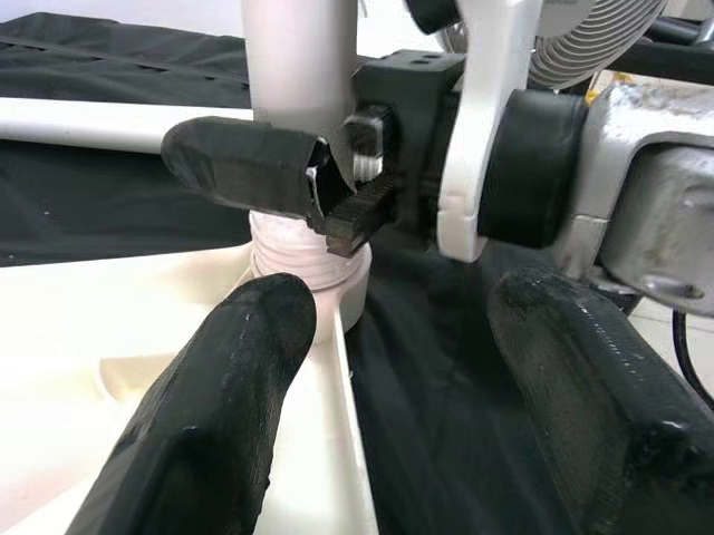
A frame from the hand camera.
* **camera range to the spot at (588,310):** 7.1 cm
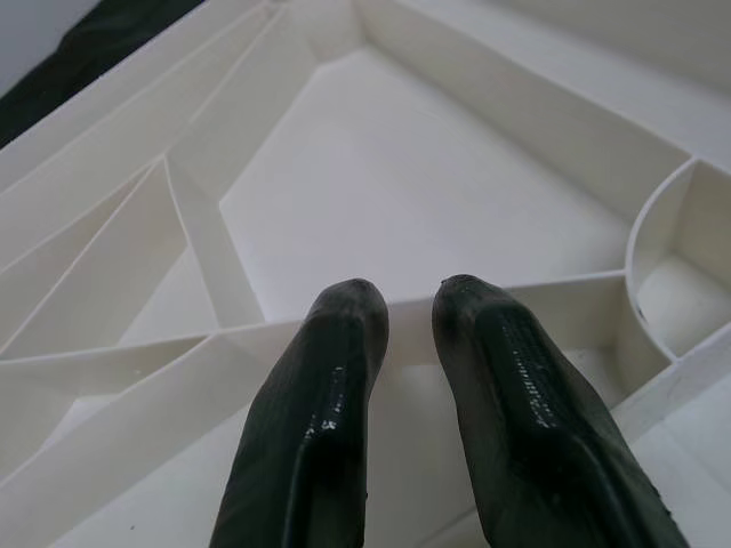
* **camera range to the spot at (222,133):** 21.0 cm
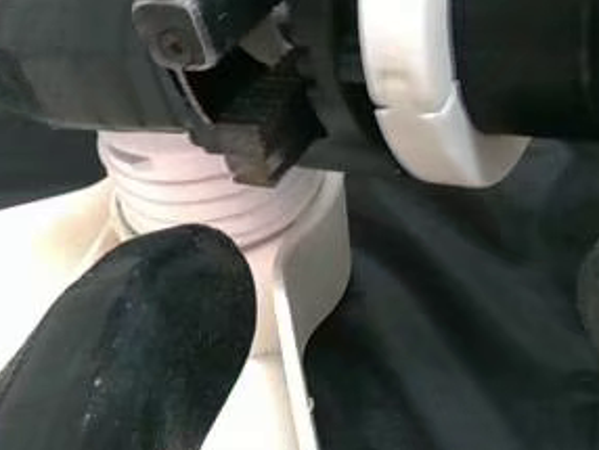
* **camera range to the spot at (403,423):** 18.3 cm
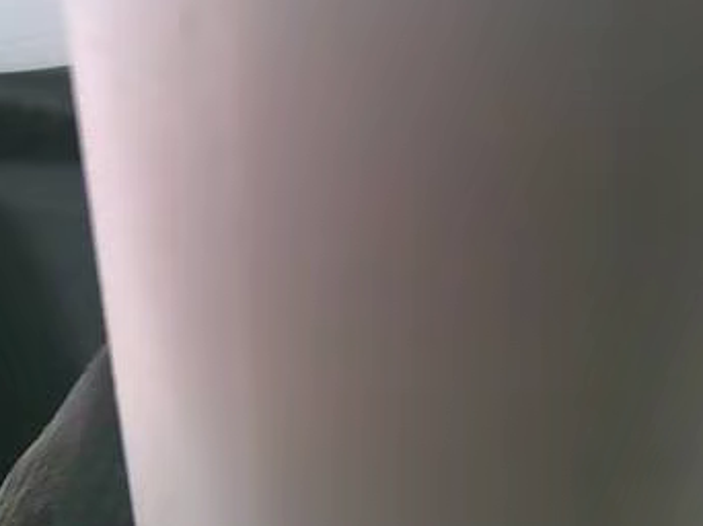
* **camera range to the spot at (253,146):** 4.7 cm
